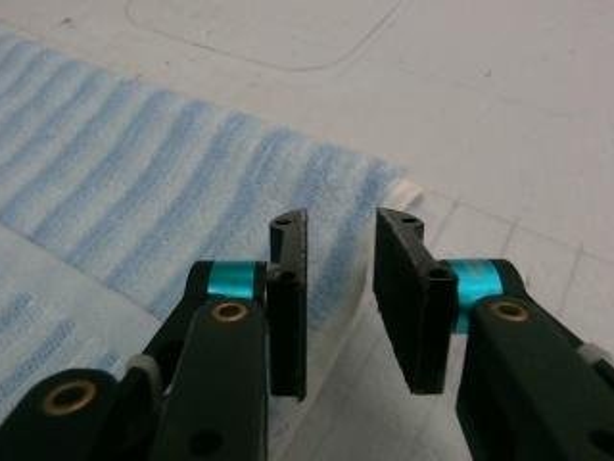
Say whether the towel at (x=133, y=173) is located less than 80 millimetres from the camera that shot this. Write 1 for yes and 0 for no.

0

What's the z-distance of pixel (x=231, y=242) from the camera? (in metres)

Roughly 0.127 metres from the viewpoint.

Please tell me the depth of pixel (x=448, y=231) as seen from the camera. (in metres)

That's 0.135 metres.

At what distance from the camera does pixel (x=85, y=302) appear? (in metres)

It's about 0.128 metres away.

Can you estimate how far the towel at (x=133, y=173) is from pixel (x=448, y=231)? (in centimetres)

Around 11.6 centimetres.

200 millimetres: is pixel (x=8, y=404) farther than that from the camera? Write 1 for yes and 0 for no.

0

